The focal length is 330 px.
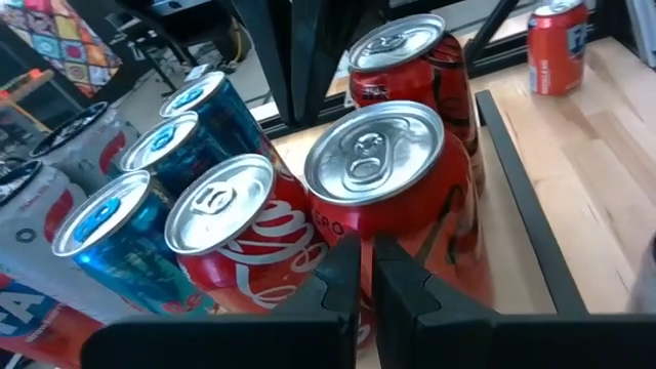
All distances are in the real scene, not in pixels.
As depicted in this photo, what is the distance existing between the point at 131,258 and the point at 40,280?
8.0 cm

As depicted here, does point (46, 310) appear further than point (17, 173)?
Yes

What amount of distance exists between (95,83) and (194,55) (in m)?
1.62

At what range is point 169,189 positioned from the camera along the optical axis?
0.18 metres

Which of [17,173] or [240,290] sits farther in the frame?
[17,173]

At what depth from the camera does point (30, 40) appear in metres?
4.24

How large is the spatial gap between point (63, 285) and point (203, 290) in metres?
0.12

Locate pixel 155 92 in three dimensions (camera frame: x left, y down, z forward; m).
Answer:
(2.453, -1.325, 4.602)

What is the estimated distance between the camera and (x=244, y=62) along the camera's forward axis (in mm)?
4092

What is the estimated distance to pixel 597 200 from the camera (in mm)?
347

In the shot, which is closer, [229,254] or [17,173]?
[229,254]

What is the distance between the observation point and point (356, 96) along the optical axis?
0.18 metres

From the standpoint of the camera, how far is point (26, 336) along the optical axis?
0.23 meters

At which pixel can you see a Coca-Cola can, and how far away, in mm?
(221, 205), 132 mm

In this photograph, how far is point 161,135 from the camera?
7.66 inches

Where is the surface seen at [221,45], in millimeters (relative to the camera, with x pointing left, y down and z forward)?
(1353, -1763, 4097)

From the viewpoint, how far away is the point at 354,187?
111 millimetres

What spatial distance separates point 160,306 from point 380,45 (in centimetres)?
17.6
